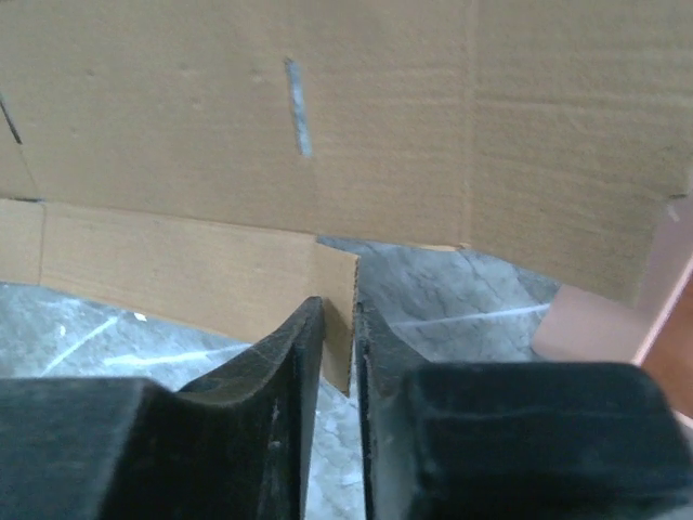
farther from camera: the point at [474, 24] or the point at [132, 161]?
Farther: the point at [132, 161]

farther from camera: the point at [312, 381] or the point at [444, 282]?
Farther: the point at [444, 282]

farther from camera: the point at [602, 255] or the point at [366, 190]?
Farther: the point at [366, 190]

Distance from the point at [312, 381] to the point at [602, 255]?
roughly 9.7 centimeters

what is distance of the point at [425, 338] to the camera
Roughly 21.4 centimeters from the viewpoint.

how far is the point at [425, 338] from the point at [444, 282] in real life
Close to 3.0 centimeters.

